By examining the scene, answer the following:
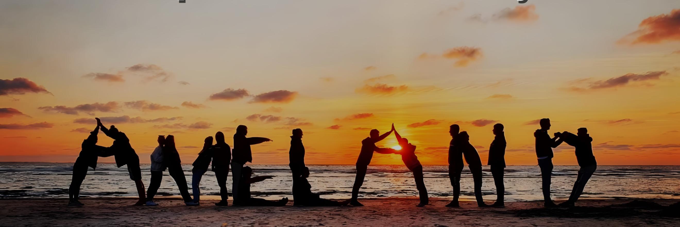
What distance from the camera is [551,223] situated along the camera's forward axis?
8719 mm

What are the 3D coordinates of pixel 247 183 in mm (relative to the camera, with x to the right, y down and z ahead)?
(-2271, 1712, 11852)

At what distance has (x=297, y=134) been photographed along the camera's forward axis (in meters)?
11.6

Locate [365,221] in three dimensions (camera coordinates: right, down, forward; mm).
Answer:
(481, 2039, 9109)

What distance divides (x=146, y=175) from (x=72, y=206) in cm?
3401

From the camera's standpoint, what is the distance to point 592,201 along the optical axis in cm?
1476

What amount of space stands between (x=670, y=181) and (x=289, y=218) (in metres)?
38.0

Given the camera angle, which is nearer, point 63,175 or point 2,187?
point 2,187

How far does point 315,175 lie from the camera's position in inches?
1775

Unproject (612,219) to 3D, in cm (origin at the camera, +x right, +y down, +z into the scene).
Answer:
(535, 207, 945)

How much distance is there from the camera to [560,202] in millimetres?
13812

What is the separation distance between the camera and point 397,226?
27.6 feet

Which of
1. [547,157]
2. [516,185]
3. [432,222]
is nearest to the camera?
[432,222]

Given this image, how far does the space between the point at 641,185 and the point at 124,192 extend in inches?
1148

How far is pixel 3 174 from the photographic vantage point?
42594 millimetres

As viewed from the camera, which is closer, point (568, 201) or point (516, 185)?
point (568, 201)

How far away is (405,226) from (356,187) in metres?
3.75

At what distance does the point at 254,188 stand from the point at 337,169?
2059 inches

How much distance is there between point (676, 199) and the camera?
17281 mm

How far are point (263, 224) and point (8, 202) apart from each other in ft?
28.5

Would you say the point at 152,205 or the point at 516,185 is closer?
the point at 152,205

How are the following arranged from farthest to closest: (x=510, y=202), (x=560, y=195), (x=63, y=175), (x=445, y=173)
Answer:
1. (x=445, y=173)
2. (x=63, y=175)
3. (x=560, y=195)
4. (x=510, y=202)

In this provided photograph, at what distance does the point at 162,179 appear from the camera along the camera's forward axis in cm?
3416
